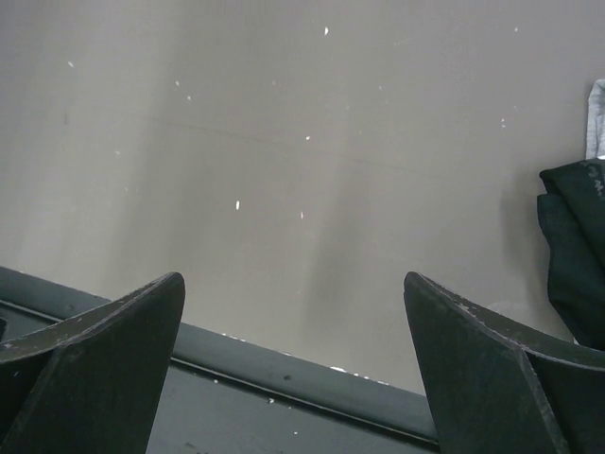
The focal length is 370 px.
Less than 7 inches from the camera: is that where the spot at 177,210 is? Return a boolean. false
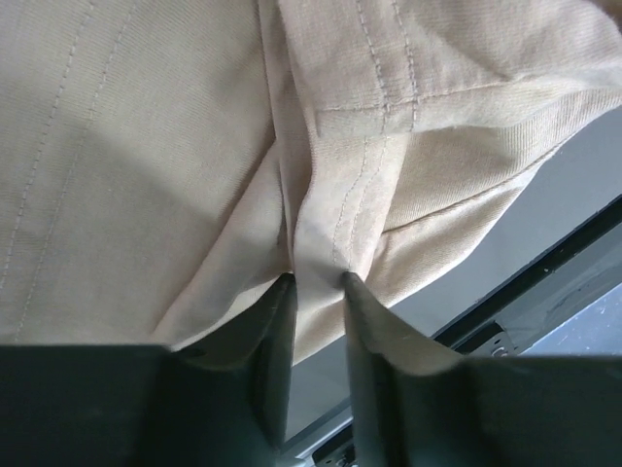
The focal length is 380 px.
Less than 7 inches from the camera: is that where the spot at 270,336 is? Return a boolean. true
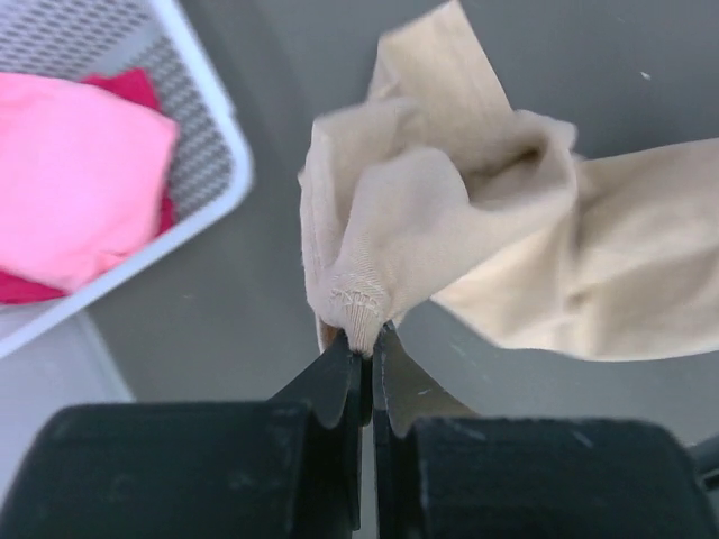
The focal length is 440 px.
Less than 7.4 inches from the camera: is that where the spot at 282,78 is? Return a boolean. false
